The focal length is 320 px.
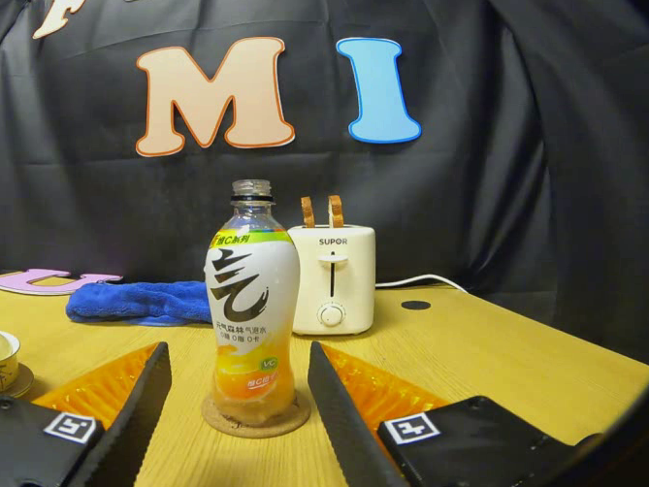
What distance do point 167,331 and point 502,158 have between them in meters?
0.874

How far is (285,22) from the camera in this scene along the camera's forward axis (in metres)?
0.606

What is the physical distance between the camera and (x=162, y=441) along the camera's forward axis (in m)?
0.178

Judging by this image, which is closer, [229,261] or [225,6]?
[229,261]

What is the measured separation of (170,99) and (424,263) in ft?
2.500

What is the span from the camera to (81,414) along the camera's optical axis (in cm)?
6.5

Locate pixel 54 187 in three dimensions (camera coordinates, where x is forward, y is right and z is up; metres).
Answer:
(0.638, -0.772, 0.170)

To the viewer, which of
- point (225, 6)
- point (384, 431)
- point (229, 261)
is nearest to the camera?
point (384, 431)

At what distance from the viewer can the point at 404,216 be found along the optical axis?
0.716 meters

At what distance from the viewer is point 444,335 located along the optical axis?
438mm

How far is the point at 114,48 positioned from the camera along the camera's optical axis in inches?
21.90

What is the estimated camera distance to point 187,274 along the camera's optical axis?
28.72 inches

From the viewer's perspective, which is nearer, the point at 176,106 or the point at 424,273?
the point at 176,106

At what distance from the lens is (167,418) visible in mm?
213

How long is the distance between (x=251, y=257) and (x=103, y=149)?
2.468 feet

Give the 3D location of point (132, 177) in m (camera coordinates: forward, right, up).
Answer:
(0.654, -0.476, 0.186)

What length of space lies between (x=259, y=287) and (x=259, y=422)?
0.478 ft
